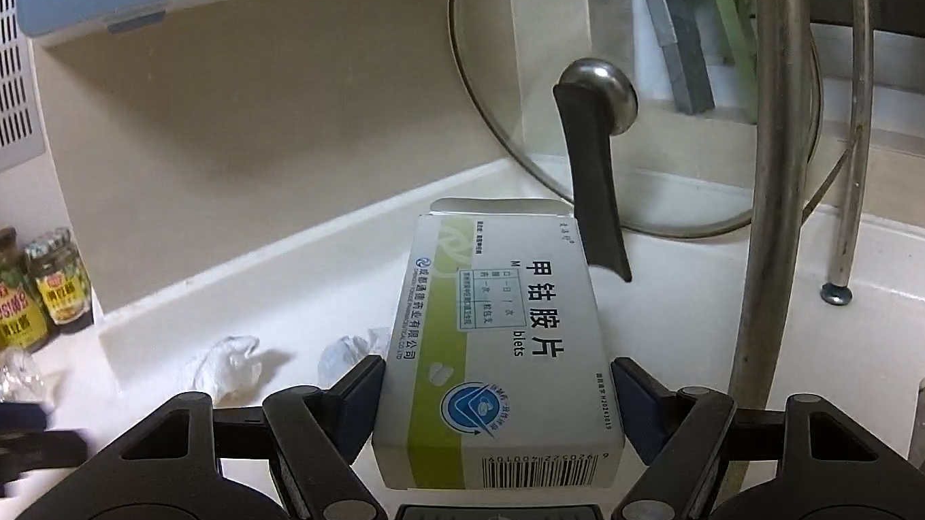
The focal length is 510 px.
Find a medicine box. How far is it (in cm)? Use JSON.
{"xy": [500, 352], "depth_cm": 13.2}
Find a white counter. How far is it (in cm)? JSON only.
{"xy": [909, 318], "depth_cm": 29.7}
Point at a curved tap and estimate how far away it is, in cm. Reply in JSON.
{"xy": [772, 114], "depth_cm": 12.4}
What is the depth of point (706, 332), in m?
0.331
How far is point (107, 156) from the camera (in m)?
0.284
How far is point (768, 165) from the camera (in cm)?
13.1
